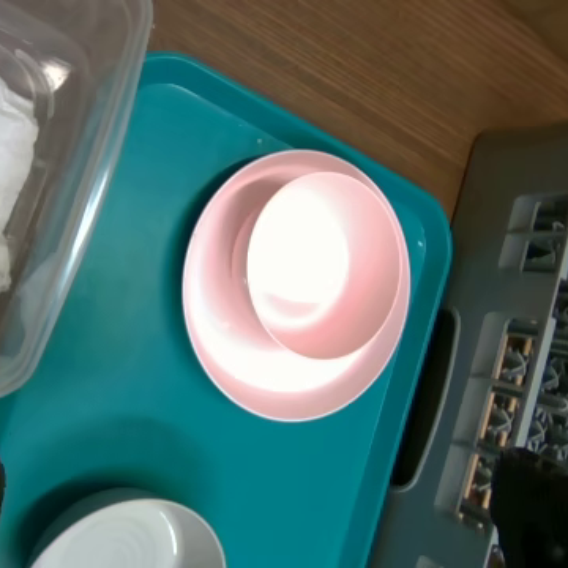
- sideways alignment to the pale pink plate near (291, 387): right by 0.030 m
- the pale pink plate near (291, 387) camera distance: 0.374 m
